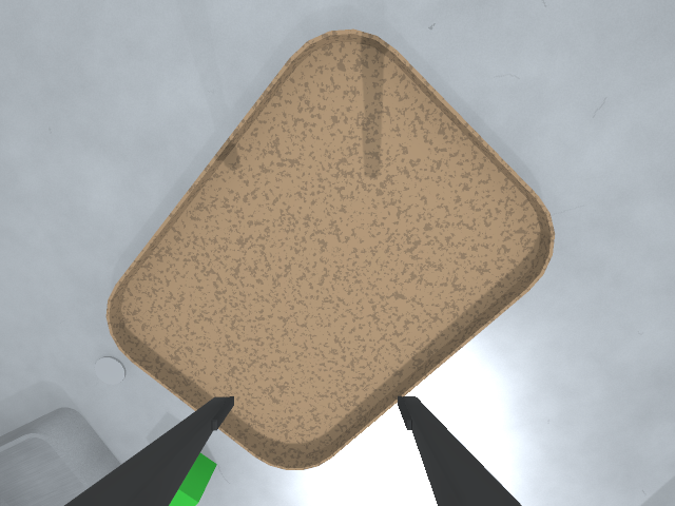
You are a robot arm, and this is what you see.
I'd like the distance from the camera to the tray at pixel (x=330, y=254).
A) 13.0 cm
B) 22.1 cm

B)

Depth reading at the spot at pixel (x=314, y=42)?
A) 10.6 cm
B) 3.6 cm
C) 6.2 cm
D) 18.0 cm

D)

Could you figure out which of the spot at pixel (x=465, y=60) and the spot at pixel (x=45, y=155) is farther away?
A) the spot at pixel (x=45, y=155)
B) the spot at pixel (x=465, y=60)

A)

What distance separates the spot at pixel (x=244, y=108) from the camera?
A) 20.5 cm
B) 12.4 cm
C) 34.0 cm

A)

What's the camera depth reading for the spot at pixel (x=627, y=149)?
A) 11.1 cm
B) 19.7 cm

B)

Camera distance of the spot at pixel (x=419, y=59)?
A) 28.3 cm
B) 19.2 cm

B)

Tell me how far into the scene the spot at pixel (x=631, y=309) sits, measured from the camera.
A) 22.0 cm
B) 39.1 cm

A)

